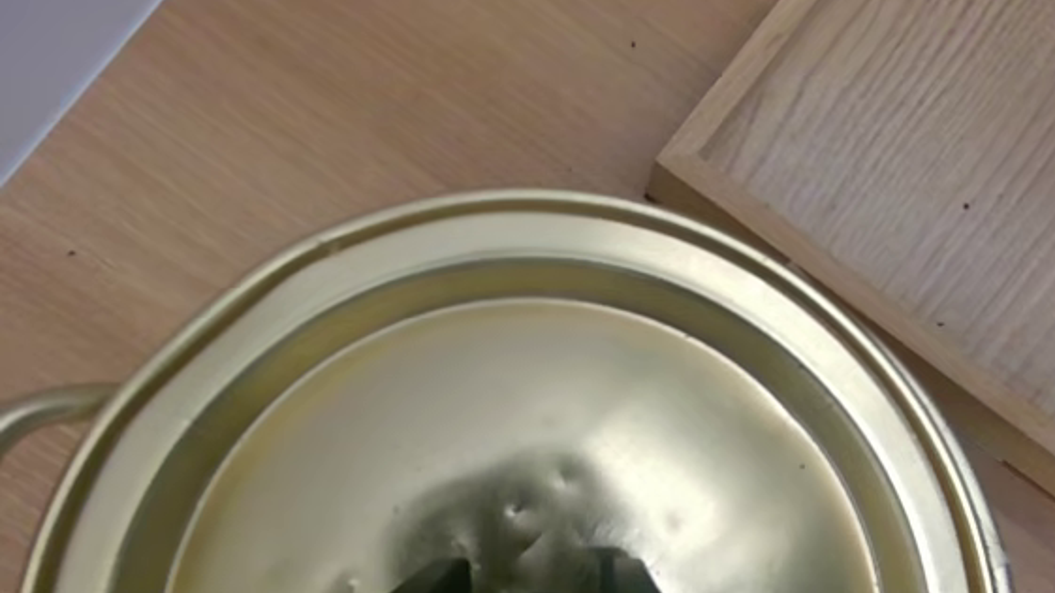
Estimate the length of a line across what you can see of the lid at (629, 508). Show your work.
Real size ~ 16.3 cm
Endpoints: (72, 464), (996, 538)
Size in the image = sqrt((996 - 72)**2 + (538 - 464)**2) = 927 px
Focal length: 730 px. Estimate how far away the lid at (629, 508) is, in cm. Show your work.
Distance from the camera = focal length * real size / size in the image = 730 * 16.3 / 927 = 12.8 cm
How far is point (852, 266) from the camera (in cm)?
20.5
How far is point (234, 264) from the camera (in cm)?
20.5
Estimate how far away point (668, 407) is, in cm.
13.9
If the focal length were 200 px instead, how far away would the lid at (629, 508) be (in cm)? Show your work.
Distance from the camera = focal length * real size / size in the image = 200 * 16.3 / 927 = 3.5 cm
